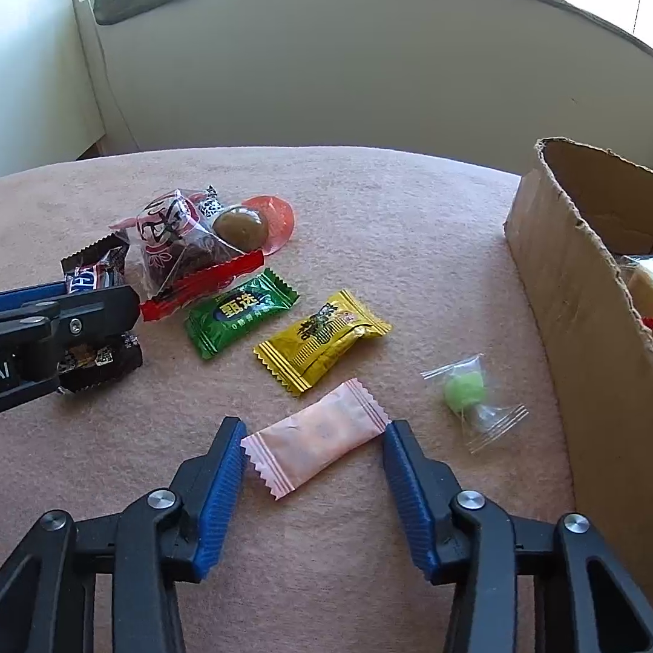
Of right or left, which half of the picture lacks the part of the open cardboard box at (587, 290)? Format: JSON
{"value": "left"}

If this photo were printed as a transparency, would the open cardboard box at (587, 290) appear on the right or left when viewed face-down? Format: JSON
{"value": "left"}

